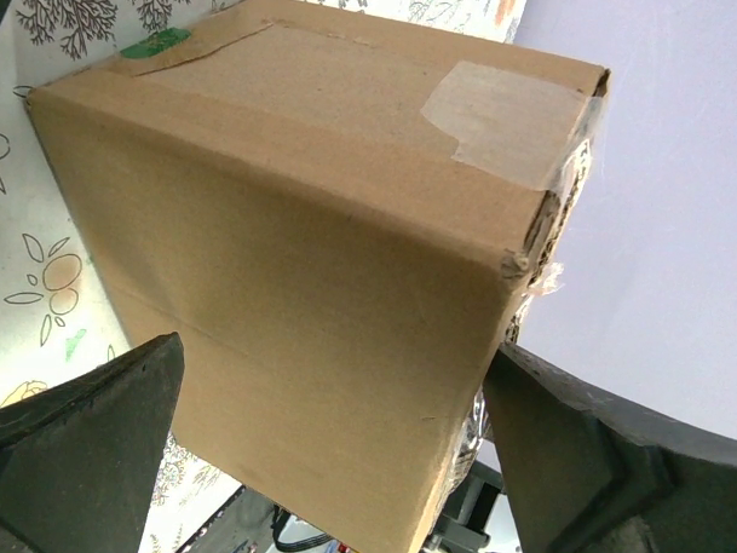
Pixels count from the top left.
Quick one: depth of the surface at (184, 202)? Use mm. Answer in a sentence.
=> The depth is 113 millimetres.
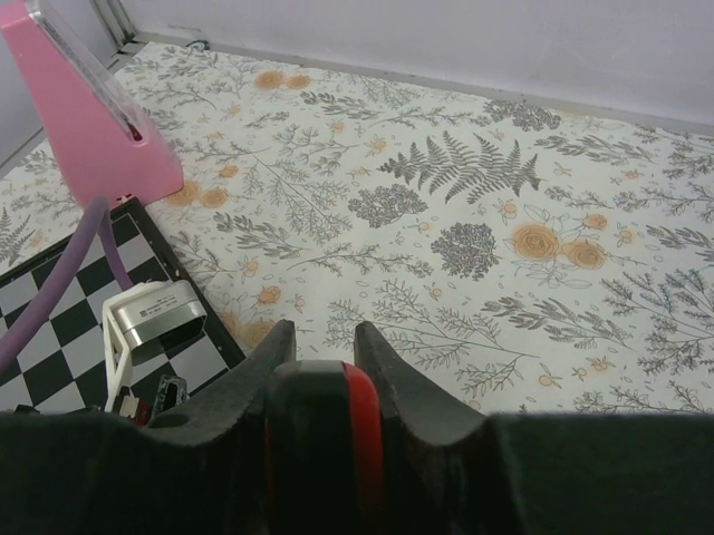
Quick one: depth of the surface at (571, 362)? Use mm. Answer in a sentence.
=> The depth is 368 millimetres.
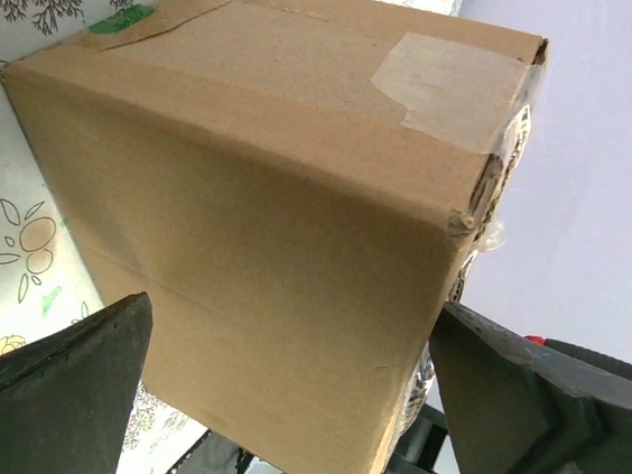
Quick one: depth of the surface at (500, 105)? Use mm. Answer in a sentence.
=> The depth is 113 millimetres.
